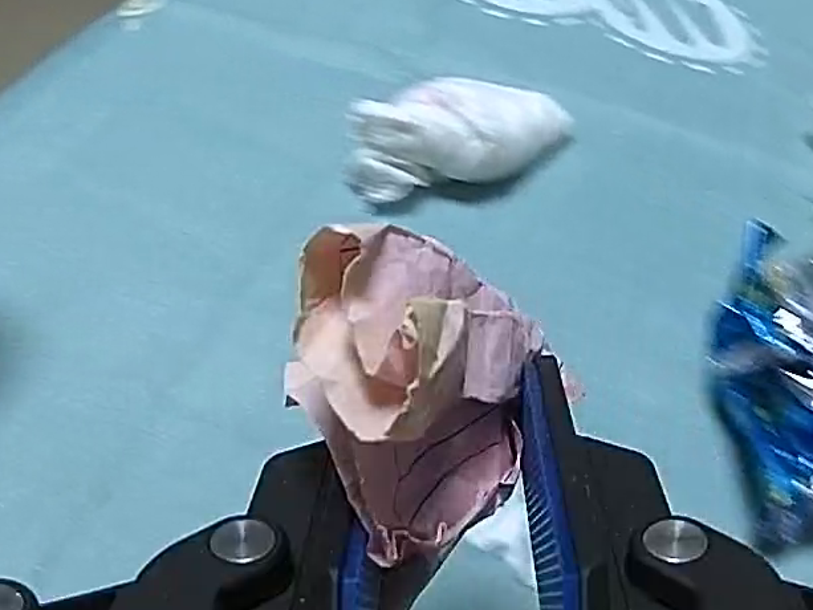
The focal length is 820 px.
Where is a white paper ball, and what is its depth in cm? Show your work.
Position in the image: (456, 138)
Edges: (449, 77), (468, 184)
Apparent size = √((468 − 449)² + (184 − 77)²) = 109 px
Real size ≈ 4.0 cm
Depth = focal length × real size ÷ apparent size = 820 × 4.0 ÷ 109 = 30.1 cm
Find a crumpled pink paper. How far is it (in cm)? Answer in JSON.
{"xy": [410, 377], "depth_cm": 9.0}
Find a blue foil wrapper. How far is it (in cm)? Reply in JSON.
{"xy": [785, 418], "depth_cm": 21.6}
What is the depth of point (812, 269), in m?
0.260
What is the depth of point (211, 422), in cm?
21.6
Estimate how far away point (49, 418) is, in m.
0.207
